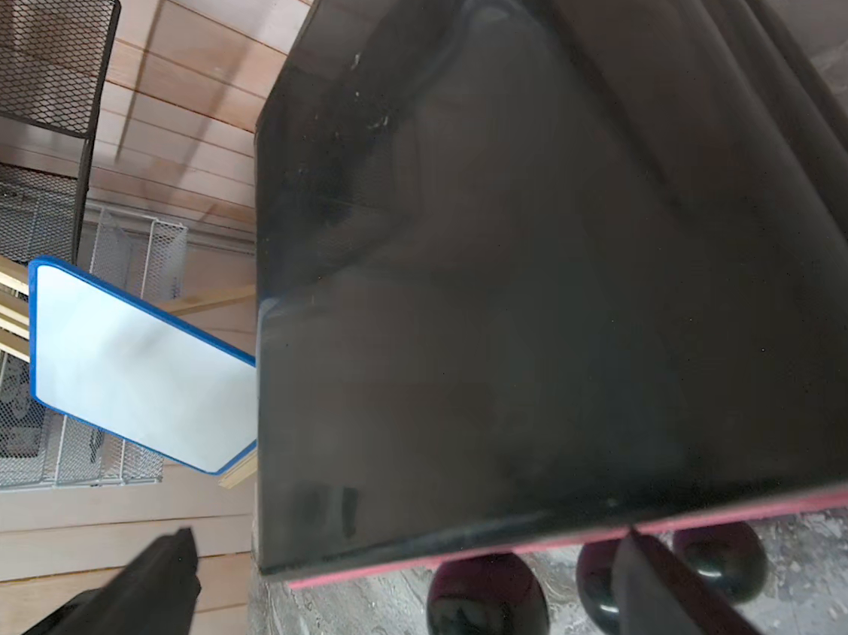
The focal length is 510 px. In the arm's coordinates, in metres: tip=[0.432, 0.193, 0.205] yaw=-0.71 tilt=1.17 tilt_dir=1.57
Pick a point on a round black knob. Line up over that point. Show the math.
Round black knob: pixel (485, 594)
Going straight down, the gripper lands at: (480, 553)
Error right in the picture ≈ -0.018 m
Error up in the picture ≈ -0.013 m
Picture right, in the arm's axes = (cos(yaw), sin(yaw)) = (cos(-0.71), sin(-0.71)) = (0.758, -0.652)
Picture up, in the arm's axes = (-sin(yaw), cos(yaw)) = (0.652, 0.758)
Move = error right · picture right + error up · picture up = -0.018 · (0.758, -0.652) + (-0.013) · (0.652, 0.758) = (-0.022, 0.002) m
New position = tip + move = (0.432, 0.193) + (-0.022, 0.002) = (0.410, 0.195) m
Distance to move = √((-0.022)² + 0.002²) = 0.022 m
Lined up before the move (within 0.02 m)? 0.022 ≥ 0.02, so no
